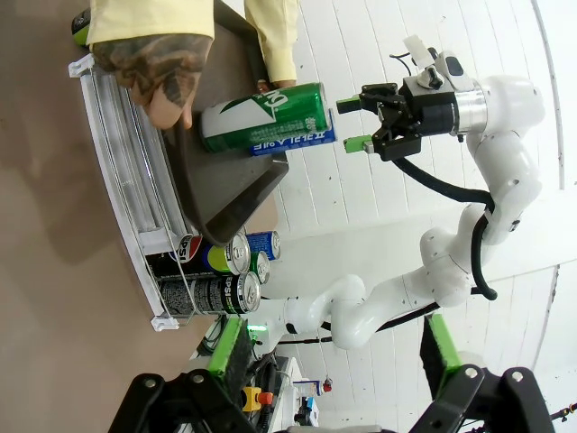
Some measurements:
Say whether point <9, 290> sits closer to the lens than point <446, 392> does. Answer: No.
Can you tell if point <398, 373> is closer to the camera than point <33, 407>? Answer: No.
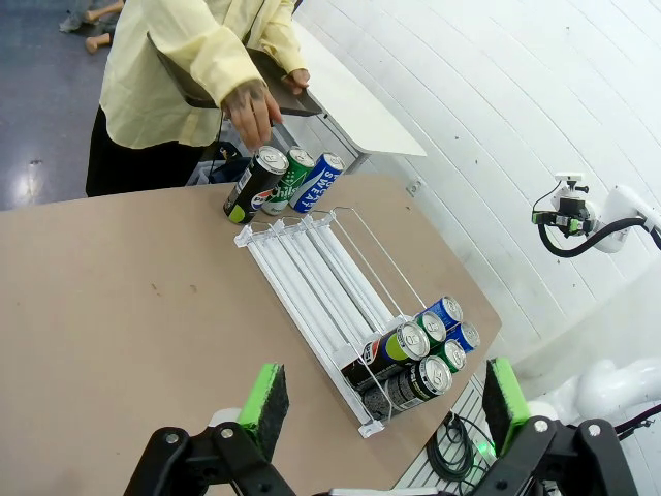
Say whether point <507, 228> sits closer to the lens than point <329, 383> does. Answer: No.
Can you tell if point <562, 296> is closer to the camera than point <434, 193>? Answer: Yes.
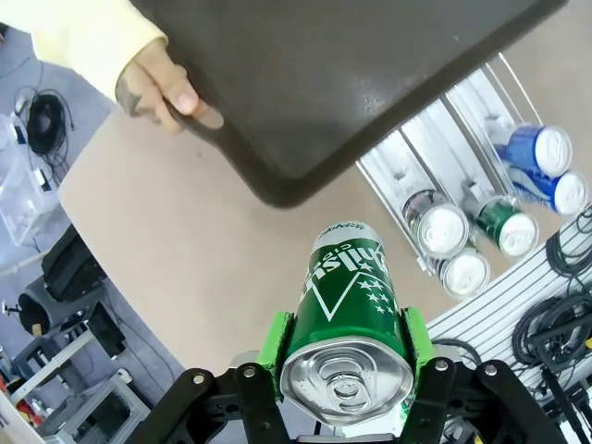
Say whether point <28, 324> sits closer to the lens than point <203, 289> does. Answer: No.
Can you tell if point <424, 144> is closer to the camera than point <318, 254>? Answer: No.
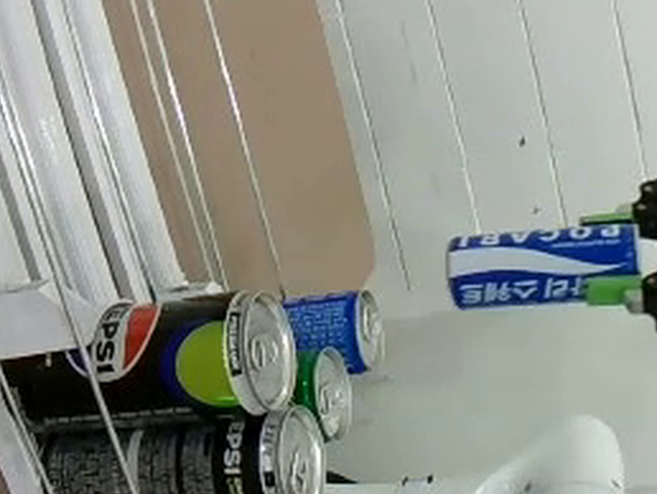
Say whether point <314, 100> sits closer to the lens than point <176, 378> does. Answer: No.
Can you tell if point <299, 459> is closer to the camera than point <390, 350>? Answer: Yes.
